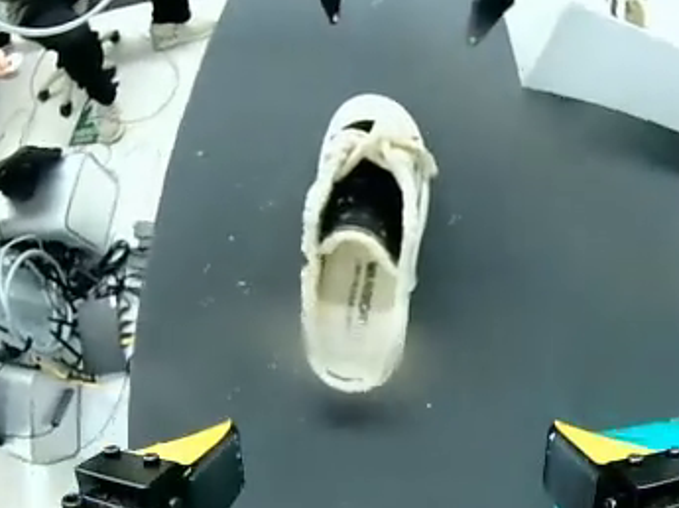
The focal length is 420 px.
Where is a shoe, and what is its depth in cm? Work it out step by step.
Pixel: (359, 243)
Endpoints: (302, 233), (421, 253)
Span in pixels = sqrt((421 - 302)^2 + (253 - 233)^2) = 121 px
Physical span ≈ 8.4 cm
Depth = focal length * physical span / span in pixels = 420 * 8.4 / 121 = 29.2 cm
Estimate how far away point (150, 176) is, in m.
1.108
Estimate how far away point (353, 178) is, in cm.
31.5
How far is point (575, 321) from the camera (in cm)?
37.8
